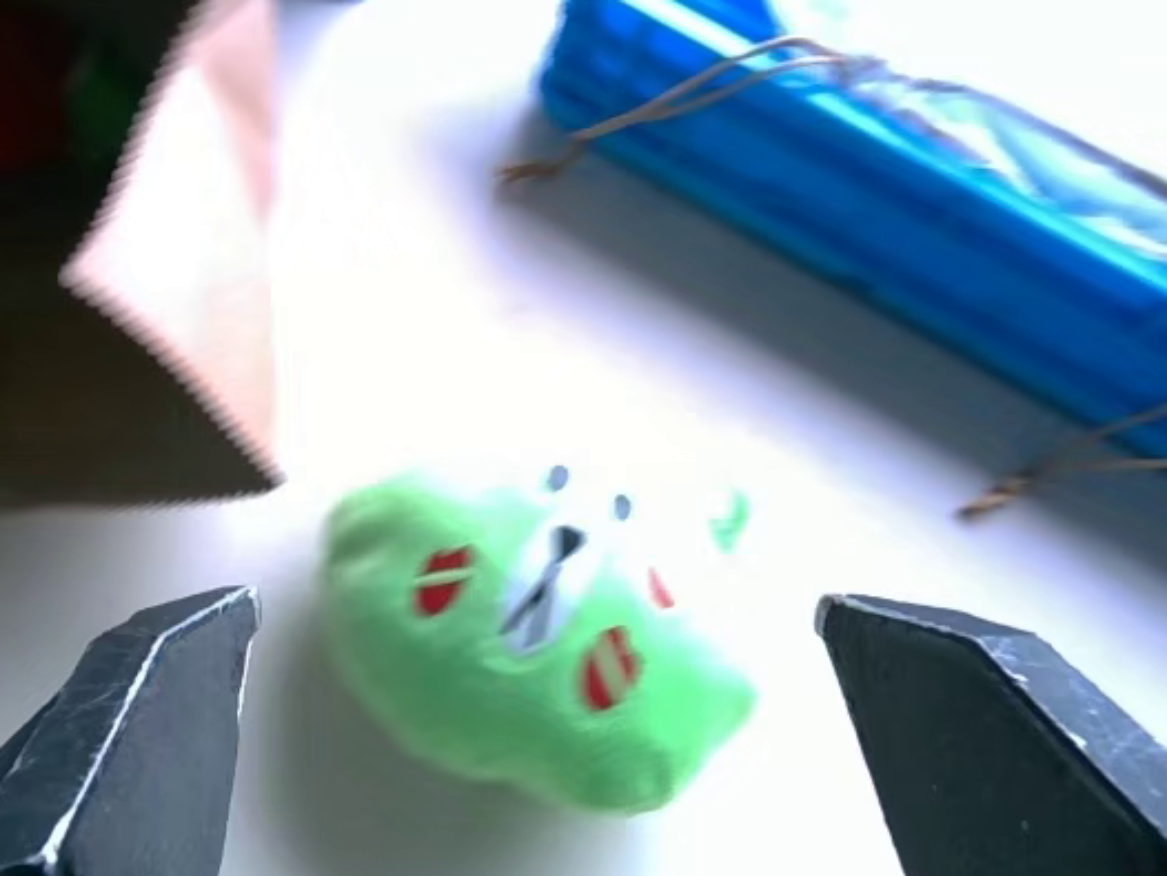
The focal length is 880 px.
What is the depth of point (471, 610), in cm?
16.4
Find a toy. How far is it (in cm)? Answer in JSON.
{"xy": [511, 628], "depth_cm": 16.2}
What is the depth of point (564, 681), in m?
0.161
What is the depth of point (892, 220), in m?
0.269
